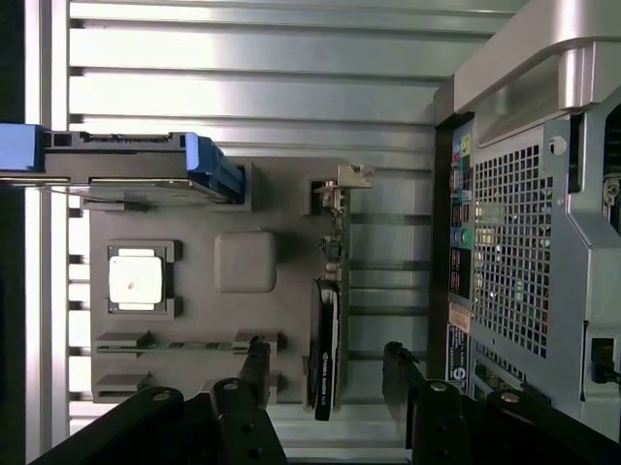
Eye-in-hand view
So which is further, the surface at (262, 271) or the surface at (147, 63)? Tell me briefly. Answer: Probably the surface at (147, 63).
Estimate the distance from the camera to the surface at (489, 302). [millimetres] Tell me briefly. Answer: Approximately 248 millimeters.
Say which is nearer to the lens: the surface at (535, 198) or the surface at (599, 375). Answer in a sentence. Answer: That's the surface at (599, 375).
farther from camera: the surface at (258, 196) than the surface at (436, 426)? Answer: yes
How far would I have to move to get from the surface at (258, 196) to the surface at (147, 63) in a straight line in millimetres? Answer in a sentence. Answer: That's roughly 150 millimeters.
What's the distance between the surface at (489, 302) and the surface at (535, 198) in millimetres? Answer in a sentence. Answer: I get 78 millimeters.
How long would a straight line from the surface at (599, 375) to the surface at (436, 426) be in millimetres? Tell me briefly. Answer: Roughly 129 millimeters in a straight line.
